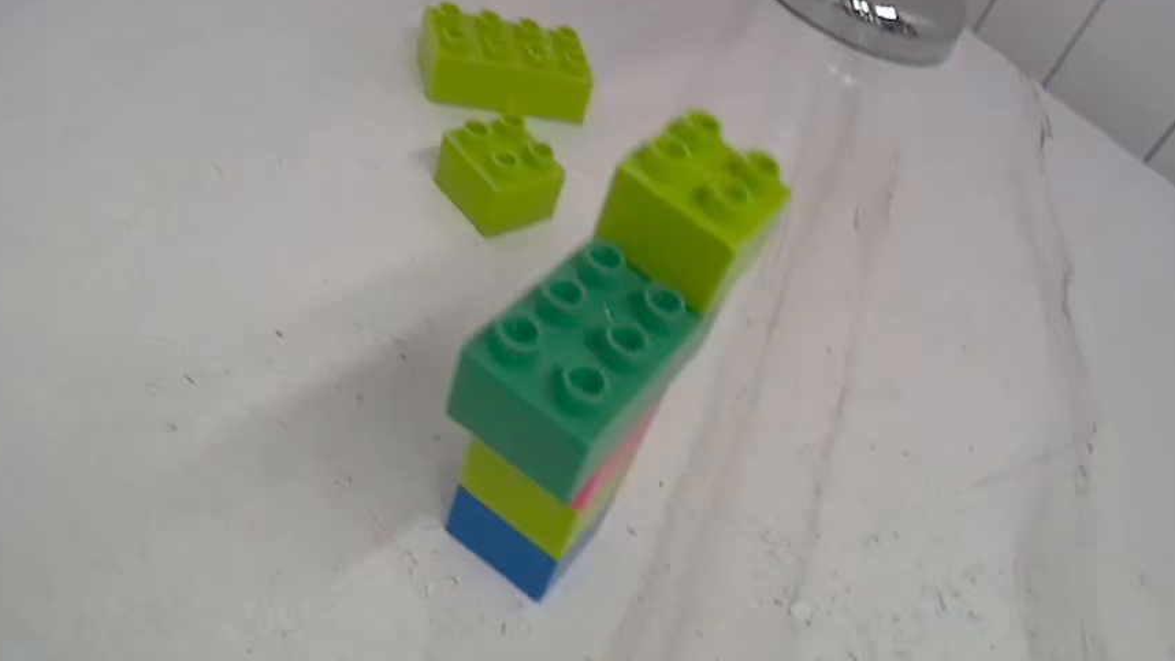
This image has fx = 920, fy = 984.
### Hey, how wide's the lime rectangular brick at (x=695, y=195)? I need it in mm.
34 millimeters

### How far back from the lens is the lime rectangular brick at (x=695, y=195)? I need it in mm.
198 millimeters

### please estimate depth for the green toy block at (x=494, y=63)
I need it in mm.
349 millimeters

